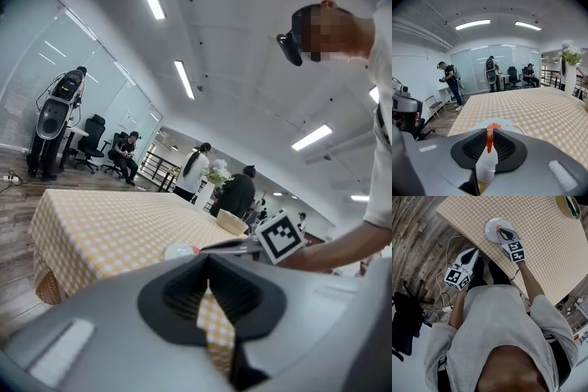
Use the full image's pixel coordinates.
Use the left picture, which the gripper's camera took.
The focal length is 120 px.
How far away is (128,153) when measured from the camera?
8.657ft

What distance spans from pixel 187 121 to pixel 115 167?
289.5 centimetres

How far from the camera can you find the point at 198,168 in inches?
77.83

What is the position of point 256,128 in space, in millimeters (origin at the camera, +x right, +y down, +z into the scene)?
(2032, -2277, 3484)

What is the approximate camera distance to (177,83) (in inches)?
124.25

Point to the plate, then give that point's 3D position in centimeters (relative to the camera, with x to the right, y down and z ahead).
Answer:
(178, 251), at (-4.2, 13.4, 27.6)

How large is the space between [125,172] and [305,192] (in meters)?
5.538

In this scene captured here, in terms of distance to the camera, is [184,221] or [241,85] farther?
[241,85]

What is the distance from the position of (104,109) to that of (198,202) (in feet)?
10.294

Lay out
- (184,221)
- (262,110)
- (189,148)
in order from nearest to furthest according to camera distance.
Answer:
(184,221) < (262,110) < (189,148)

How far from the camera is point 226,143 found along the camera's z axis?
12.312 feet

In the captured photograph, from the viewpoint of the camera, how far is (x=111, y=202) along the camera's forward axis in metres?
0.320

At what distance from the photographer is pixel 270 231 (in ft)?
0.556

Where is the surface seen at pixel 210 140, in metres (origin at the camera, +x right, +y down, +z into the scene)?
(0.492, -1.872, 3.861)

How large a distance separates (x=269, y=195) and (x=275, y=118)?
3289 millimetres

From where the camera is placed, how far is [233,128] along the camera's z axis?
12.008ft

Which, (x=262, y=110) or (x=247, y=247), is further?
(x=262, y=110)

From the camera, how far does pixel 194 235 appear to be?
440 millimetres
